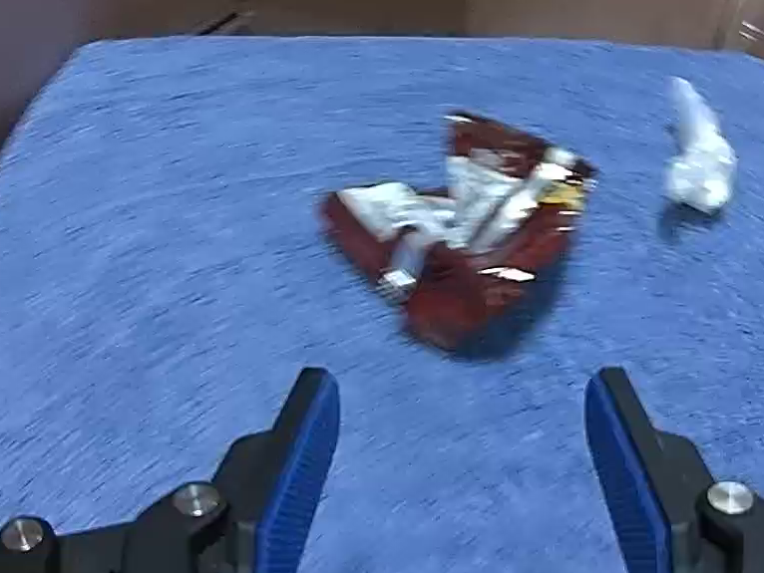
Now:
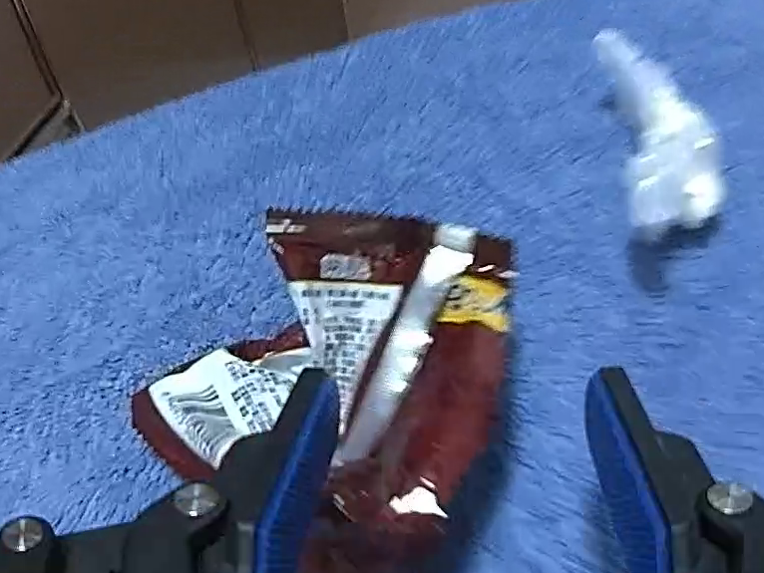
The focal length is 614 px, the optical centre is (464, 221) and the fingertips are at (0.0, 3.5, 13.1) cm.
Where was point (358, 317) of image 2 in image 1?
[485, 190]
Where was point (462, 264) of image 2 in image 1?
[561, 174]
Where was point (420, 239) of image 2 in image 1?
[537, 155]
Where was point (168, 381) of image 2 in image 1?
[353, 190]
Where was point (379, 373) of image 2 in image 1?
[495, 219]
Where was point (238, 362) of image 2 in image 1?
[408, 191]
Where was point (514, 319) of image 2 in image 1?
[576, 227]
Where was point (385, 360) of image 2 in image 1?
[500, 213]
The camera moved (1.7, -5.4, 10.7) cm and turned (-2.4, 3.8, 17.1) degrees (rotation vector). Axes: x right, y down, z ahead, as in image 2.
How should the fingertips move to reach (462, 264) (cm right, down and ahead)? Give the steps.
In image 1: (561, 174)
Lens distortion: small
Corrected for the turn = (561, 174) rotated by (2.4, -3.8, -17.1) degrees = (499, 128)
Shift in y = 128 - 264 = -136 px
Pixels from centre = 128 - 221 = -93 px
Depth = (focal length · move down - pixels from centre · move ahead) / shift = (614 · (-5.4) - (-93) · 10.7) / (-136) = (-3315.6 - (-995.1)) / (-136) = -2320.5 / (-136) = 17.1 cm
Right of the camera = (x - centre x) · depth / focal length = (462 - 464) · 17.1 / 614 = -0.1 cm
Down from the camera = (y - centre y) · depth / focal length = (264 - 221) · 17.1 / 614 = 1.2 cm
Offset = (right, down, depth) - fingertips = (-0.1, 1.2, 17.1) - (0.0, 3.5, 13.1) = (-0.1, -2.3, 4.0) cm
If I closed now, would that point be between the fingertips? no
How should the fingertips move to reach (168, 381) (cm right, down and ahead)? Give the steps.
In image 1: (353, 190)
Lens distortion: too large to triangulate
Estimated depth ≈ 15.9 cm
Right of the camera ≈ -8.6 cm
Down from the camera ≈ 4.6 cm
Offset = (right, down, depth) - fingertips = (-8.6, 4.6, 15.9) - (0.0, 3.5, 13.1) = (-8.6, 1.1, 2.8) cm
If I closed now, would that point be between the fingertips? no
